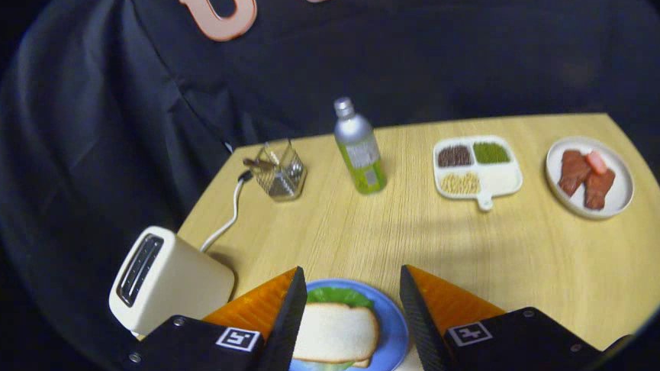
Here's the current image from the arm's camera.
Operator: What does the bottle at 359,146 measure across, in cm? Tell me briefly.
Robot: The breadth of the bottle at 359,146 is about 5.9 cm.
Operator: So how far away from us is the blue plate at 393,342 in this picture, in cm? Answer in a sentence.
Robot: The distance between the lens and the blue plate at 393,342 is 23.3 cm.
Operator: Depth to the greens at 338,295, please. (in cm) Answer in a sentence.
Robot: From the lens, the greens at 338,295 is about 30.6 cm away.
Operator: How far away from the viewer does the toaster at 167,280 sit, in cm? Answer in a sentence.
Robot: Along the camera's viewing axis, the toaster at 167,280 is 24.3 cm out.
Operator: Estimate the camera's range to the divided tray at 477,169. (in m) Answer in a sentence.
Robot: From where the picture was taken, the divided tray at 477,169 is about 0.422 m away.
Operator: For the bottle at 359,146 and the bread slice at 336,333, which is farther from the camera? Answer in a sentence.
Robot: Between the bread slice at 336,333 and the bottle at 359,146, the one that lies farther from the camera is the bottle.
